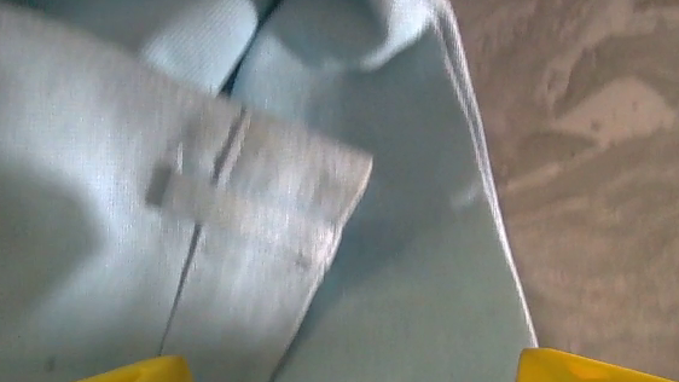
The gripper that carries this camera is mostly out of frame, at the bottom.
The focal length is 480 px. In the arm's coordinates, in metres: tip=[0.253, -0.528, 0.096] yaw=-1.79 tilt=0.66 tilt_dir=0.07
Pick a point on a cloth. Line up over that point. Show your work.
Cloth: pixel (410, 310)
Going straight down, the gripper lands at: (393, 342)
Gap right in the picture ~ 0.005 m
Gap up in the picture ~ 0.010 m
Picture right, in the arm's axes = (cos(yaw), sin(yaw)) = (cos(-1.79), sin(-1.79)) = (-0.217, -0.976)
Picture up, in the arm's axes = (-sin(yaw), cos(yaw)) = (0.976, -0.217)
Move = gap right * picture right + gap up * picture up = 0.005 * (-0.217, -0.976) + 0.010 * (0.976, -0.217) = (0.009, -0.007) m
New position = tip + move = (0.253, -0.528) + (0.009, -0.007) = (0.262, -0.535) m
Distance to move = sqrt(0.009**2 + (-0.007)**2) = 0.011 m
Lined up before moving (within 0.02 m)? 0.011 < 0.02, so yes
